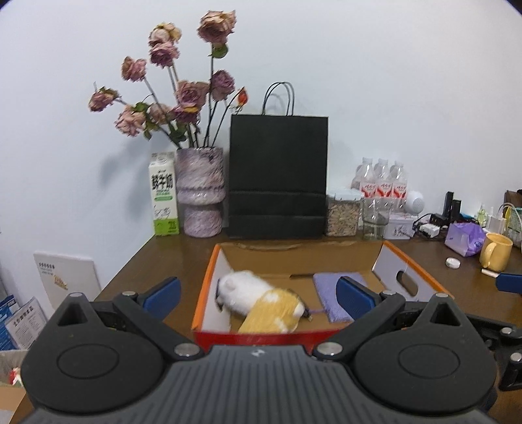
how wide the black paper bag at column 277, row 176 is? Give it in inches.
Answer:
10.2
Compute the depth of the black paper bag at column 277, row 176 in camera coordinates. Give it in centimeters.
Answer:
61.9
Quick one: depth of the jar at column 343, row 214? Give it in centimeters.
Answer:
65.0
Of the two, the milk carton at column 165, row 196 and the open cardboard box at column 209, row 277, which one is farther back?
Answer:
milk carton
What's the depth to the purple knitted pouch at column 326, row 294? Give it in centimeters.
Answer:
39.3
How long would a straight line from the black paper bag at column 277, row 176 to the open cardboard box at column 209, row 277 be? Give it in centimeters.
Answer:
37.1
